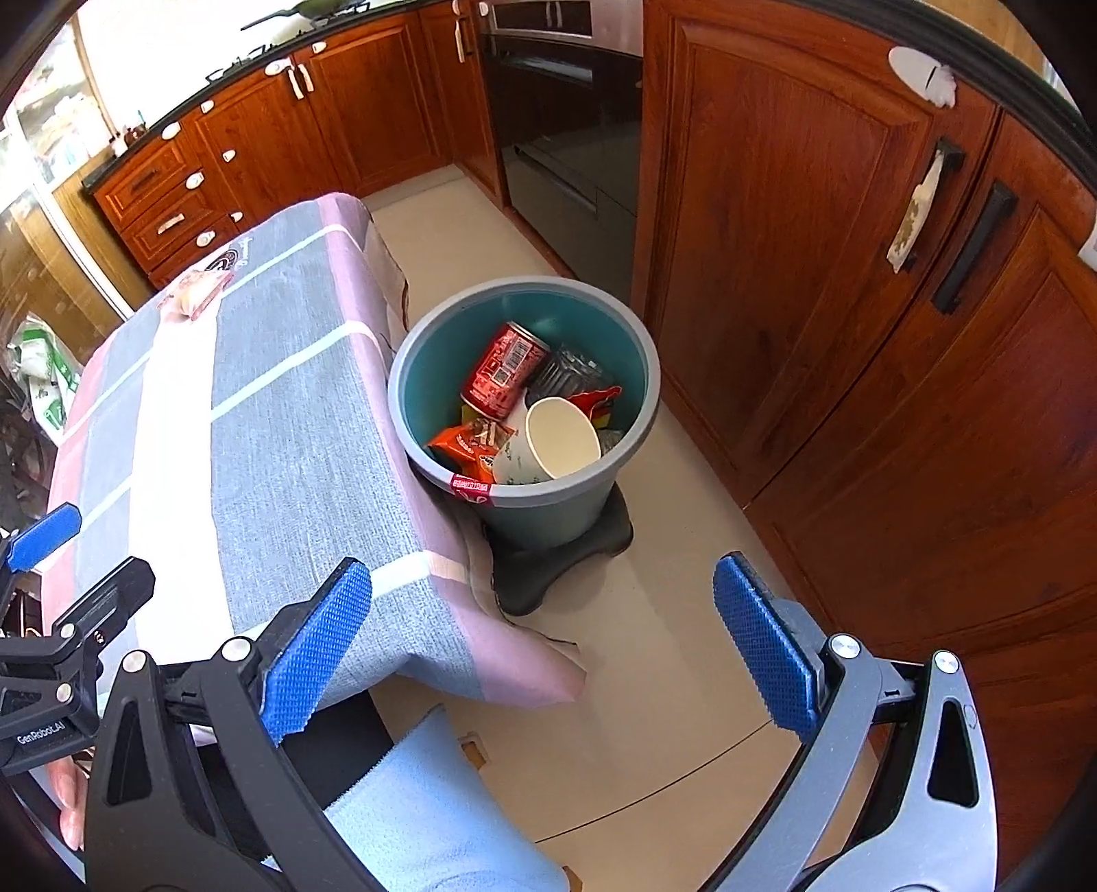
**Question:** What's the straight distance from the packet seen at column 195, row 291 over to the red can seen at column 504, row 370?
1: 18.8 cm
2: 27.8 cm
3: 41.2 cm
**Answer:** 3

**Question:** Who is nearer to the camera, the red can seen at column 504, row 370 or the black stand seen at column 548, row 562?
1: the black stand
2: the red can
**Answer:** 2

**Question:** If you measured the red can seen at column 504, row 370 with a tape, what would you get along its longest side?
1: 9.4 cm
2: 3.6 cm
3: 5.8 cm
**Answer:** 1

**Question:** teleop here, will the red can seen at column 504, row 370 fit between the pads at 10 cm open?
1: No
2: Yes
**Answer:** 2

**Question:** Out of the teal trash bin seen at column 425, row 357 and the paper cup seen at column 558, row 439, which one is the farther away?
1: the paper cup
2: the teal trash bin
**Answer:** 2

